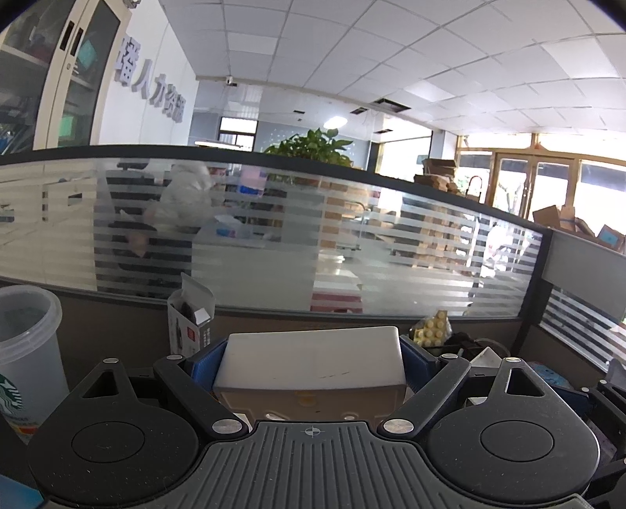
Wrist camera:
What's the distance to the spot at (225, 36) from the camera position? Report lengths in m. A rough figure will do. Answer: Roughly 2.4 m
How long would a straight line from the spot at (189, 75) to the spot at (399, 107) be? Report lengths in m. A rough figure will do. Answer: Roughly 3.4 m
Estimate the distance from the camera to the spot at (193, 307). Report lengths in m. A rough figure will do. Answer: Roughly 0.4 m
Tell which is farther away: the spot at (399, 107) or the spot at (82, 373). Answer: The spot at (399, 107)
